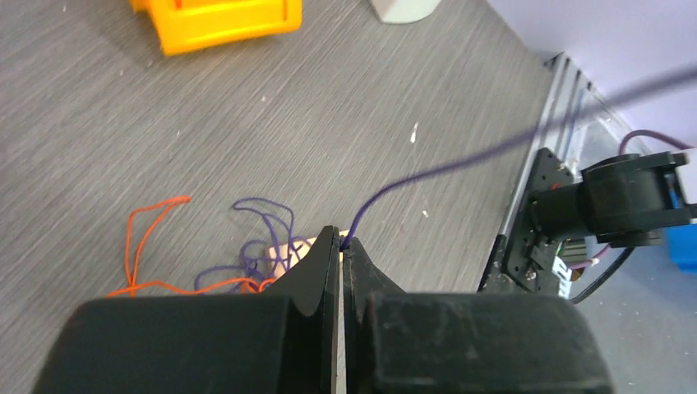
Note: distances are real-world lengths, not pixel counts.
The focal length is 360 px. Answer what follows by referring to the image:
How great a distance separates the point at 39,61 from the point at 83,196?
0.329 feet

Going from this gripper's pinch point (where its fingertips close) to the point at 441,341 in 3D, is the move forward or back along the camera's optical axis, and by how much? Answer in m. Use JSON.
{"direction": "back", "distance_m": 0.117}

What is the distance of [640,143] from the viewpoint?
59.3cm

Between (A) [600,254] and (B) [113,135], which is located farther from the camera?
(A) [600,254]

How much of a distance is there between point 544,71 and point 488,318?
62.5 cm

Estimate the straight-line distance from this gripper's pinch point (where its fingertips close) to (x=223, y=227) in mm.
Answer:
157

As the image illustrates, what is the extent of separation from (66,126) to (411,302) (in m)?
0.294

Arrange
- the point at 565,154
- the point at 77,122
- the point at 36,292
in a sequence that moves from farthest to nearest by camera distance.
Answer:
the point at 565,154 → the point at 77,122 → the point at 36,292

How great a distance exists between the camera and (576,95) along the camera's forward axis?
572mm

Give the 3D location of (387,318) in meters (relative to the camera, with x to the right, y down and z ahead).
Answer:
(0.004, 0.011, 0.034)

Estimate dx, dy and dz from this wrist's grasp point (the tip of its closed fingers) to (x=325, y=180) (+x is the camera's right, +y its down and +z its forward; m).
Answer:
(-0.018, -0.035, 0.176)

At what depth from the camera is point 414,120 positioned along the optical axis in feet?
1.293

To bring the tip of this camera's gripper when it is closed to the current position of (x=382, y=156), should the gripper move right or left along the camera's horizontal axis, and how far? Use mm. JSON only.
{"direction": "right", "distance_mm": 38}

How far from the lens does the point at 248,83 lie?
0.312m

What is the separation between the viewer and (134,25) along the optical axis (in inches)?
10.93

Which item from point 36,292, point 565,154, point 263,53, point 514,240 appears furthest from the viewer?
point 565,154

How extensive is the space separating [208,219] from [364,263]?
20.1 cm

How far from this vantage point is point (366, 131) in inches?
14.18

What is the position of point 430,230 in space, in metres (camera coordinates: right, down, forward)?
(0.085, 0.034, 0.369)

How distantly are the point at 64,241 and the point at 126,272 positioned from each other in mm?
41

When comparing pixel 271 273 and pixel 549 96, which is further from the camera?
pixel 549 96

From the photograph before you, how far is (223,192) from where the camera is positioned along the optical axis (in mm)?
281

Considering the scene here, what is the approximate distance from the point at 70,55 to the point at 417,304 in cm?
32.1

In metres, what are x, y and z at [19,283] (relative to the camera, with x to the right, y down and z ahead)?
(-0.199, 0.052, 0.213)

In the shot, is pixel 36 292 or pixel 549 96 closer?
pixel 36 292

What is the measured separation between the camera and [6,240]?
215 millimetres

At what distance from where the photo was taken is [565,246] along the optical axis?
46.8 cm
